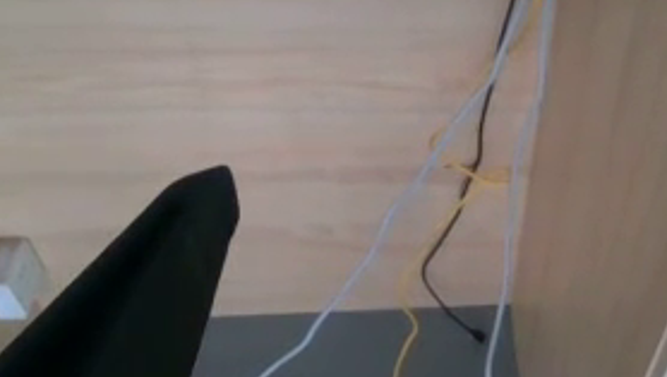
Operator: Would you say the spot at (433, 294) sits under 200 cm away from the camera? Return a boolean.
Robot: True
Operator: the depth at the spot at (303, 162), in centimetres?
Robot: 111.3 cm.
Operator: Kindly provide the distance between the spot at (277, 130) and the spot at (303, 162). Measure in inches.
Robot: 2.4 in.
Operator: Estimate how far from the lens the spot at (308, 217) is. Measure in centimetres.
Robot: 119.2 cm.
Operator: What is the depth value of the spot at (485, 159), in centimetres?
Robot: 107.3 cm.
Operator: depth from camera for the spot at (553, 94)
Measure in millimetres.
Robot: 904 mm.
